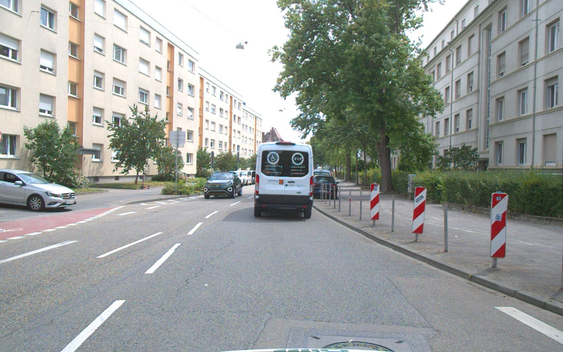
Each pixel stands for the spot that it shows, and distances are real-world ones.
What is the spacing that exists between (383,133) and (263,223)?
19842 mm

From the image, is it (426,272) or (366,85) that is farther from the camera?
(366,85)

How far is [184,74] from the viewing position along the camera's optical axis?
57148 millimetres

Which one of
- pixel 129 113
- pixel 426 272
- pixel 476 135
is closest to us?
pixel 426 272

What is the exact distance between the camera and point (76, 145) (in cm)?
3022

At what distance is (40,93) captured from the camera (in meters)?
30.7

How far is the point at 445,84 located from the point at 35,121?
123 feet

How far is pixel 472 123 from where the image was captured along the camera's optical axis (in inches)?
1567

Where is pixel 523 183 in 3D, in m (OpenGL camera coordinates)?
(7.76, -0.33, -15.45)

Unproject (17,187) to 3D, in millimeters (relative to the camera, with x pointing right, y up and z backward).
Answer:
(-10366, -508, -18256)

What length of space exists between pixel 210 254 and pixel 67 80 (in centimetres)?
2964

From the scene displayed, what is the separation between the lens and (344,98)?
102ft

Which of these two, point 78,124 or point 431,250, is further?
point 78,124

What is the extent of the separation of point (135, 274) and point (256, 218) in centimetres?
865

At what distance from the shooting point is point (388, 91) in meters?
29.7

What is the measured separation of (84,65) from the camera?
35.8 meters

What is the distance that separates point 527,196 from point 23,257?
1421 cm

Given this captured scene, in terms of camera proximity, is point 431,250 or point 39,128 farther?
point 39,128

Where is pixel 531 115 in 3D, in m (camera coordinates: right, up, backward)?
(14.92, 3.36, -28.82)

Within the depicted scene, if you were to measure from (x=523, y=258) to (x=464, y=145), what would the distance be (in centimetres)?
3544

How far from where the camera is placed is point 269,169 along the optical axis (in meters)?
15.2

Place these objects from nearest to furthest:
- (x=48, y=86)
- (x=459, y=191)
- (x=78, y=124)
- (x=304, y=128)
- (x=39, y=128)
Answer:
(x=459, y=191), (x=39, y=128), (x=48, y=86), (x=78, y=124), (x=304, y=128)

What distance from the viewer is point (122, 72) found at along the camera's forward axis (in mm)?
41649
